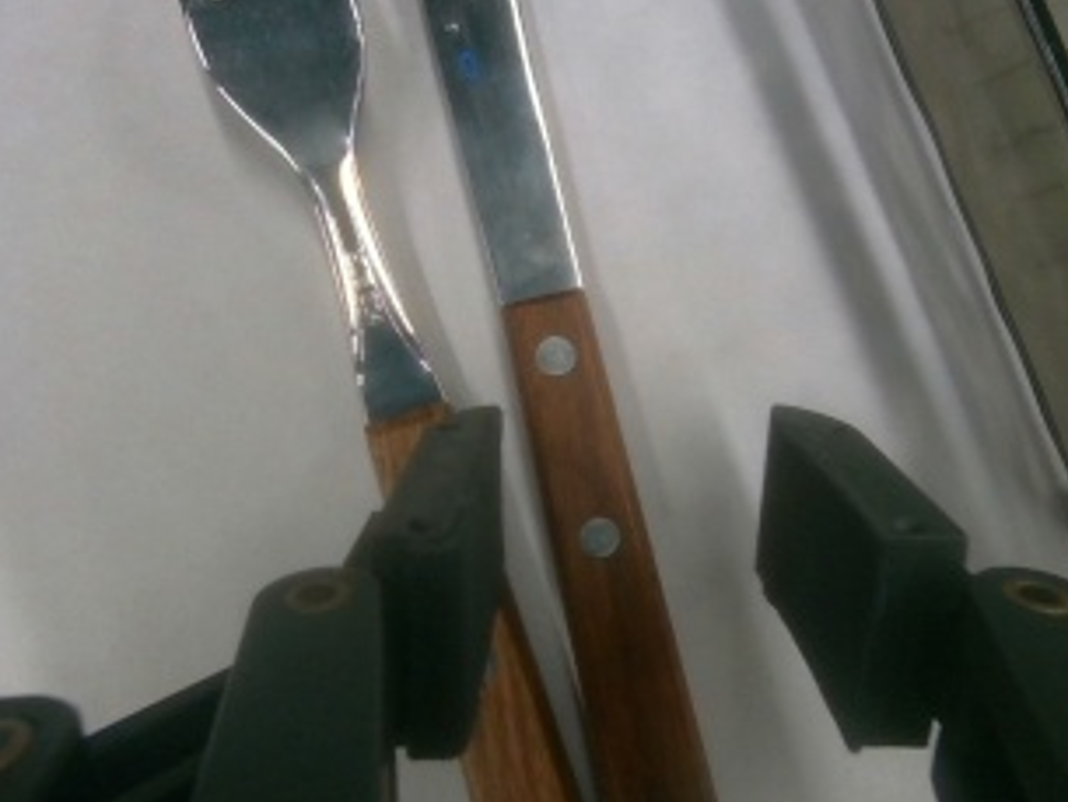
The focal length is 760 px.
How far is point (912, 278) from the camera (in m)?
0.125
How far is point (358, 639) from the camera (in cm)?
6.1
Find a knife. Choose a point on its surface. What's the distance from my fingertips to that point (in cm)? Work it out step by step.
Where the fingertips would meet: pixel (626, 458), depth ≈ 11.2 cm
Knife: pixel (656, 796), depth ≈ 10.9 cm
Forward = object depth − fingertip depth = 10.9 − 11.2 = -0.3 cm
Right of the fingertips ≈ 0.4 cm
Down from the fingertips ≈ 4.8 cm
Total distance = √(forward² + right² + down²) = √((-0.3)² + 0.4² + 4.8²) = 4.8 cm
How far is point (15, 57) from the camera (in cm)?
12.3
